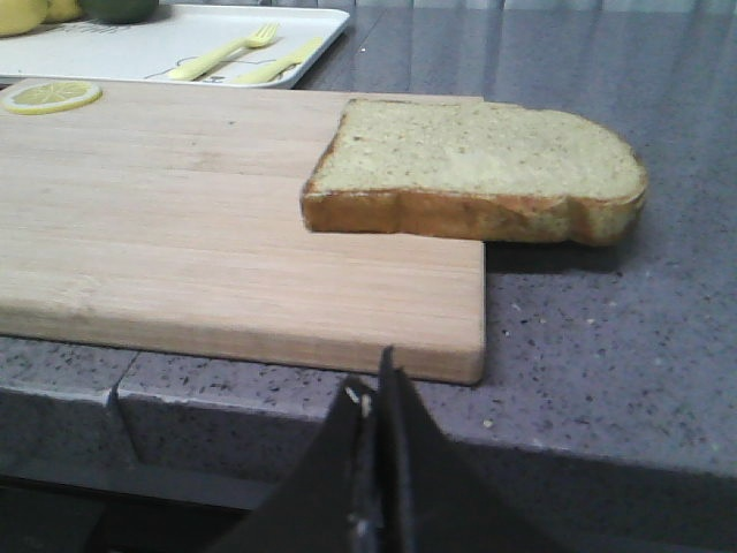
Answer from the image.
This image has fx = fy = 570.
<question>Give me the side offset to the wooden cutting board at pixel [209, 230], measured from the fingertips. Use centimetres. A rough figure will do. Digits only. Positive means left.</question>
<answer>7</answer>
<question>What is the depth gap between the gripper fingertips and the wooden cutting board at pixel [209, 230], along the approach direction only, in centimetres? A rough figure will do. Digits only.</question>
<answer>13</answer>
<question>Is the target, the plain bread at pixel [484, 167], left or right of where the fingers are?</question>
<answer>right</answer>
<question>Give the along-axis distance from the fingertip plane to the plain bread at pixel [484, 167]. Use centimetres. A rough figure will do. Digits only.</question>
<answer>15</answer>
